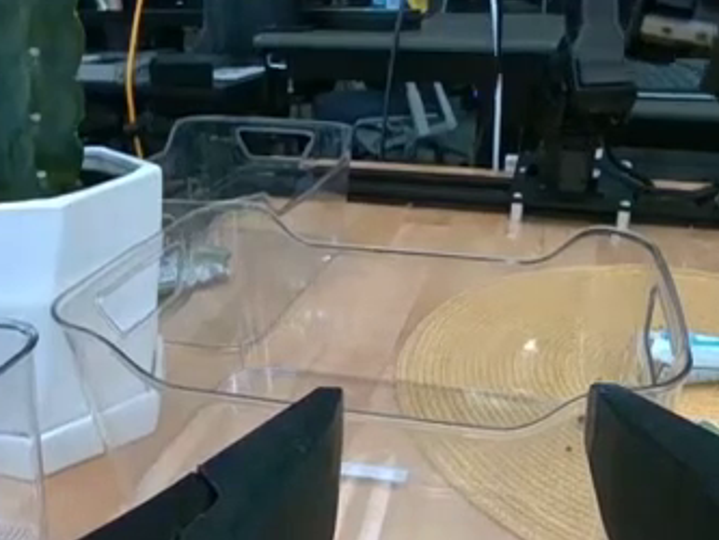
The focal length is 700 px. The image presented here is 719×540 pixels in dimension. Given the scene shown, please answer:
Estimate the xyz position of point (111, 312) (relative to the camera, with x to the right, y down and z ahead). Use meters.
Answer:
(-0.124, 0.021, 0.354)

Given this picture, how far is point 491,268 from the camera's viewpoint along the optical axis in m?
0.615

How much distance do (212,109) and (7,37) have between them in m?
1.866

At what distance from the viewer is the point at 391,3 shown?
4.575 ft

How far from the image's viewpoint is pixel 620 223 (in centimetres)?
71.7

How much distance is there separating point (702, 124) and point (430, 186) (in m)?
0.463

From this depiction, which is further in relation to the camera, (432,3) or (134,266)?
(432,3)

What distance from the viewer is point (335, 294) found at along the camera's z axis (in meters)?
0.566

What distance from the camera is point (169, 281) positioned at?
1.357 feet

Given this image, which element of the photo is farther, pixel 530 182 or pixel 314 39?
pixel 314 39

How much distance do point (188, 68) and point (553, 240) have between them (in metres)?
1.729

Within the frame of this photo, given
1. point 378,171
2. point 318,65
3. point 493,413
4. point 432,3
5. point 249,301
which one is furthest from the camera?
point 432,3

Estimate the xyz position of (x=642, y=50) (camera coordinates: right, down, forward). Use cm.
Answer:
(17.9, -13.8, 43.8)

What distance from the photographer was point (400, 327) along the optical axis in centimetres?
51.3

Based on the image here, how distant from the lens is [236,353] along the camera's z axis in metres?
0.477

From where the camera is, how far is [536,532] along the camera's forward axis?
0.318 meters

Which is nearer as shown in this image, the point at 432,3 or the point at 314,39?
the point at 314,39

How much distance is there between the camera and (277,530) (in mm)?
68

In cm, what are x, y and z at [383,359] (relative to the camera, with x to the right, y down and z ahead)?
(1.7, 6.0, 46.9)

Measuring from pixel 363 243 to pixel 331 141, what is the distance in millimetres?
101

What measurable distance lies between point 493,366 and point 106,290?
0.809ft

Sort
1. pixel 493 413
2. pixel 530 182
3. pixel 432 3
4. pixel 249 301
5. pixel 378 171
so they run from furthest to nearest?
1. pixel 432 3
2. pixel 378 171
3. pixel 530 182
4. pixel 249 301
5. pixel 493 413

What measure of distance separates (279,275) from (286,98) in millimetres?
749
